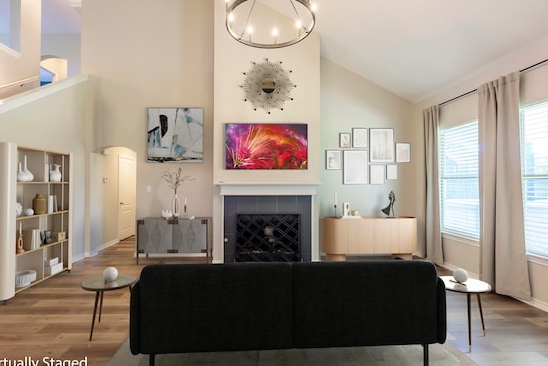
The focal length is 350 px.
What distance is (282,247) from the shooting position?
560 cm

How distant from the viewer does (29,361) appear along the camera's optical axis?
253cm

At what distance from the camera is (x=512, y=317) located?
131 inches

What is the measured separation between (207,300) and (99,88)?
5209 mm

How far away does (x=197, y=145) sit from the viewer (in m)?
6.07

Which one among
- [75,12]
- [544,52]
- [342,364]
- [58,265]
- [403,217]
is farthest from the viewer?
[75,12]

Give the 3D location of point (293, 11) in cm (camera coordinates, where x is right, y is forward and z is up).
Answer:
(31, 552, 275)

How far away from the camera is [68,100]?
5413mm

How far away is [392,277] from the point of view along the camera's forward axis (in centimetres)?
231

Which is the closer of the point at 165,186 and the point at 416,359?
the point at 416,359

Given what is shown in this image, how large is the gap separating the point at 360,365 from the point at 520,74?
11.3 ft

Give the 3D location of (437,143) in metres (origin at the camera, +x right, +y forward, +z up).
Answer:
(2.55, 5.42, 0.62)

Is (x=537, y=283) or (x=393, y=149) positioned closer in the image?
(x=537, y=283)

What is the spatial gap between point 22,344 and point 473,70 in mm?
5573

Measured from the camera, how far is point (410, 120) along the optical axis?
20.6 ft

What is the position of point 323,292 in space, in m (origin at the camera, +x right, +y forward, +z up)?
(0.32, 2.28, -0.71)

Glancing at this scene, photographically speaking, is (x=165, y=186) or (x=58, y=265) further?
(x=165, y=186)

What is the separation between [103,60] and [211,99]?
1.98 m

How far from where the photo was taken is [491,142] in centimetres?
401

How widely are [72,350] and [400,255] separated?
469 cm

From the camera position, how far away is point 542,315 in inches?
132

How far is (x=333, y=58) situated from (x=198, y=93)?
247cm

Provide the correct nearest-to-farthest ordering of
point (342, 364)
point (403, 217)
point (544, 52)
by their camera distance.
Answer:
1. point (342, 364)
2. point (544, 52)
3. point (403, 217)
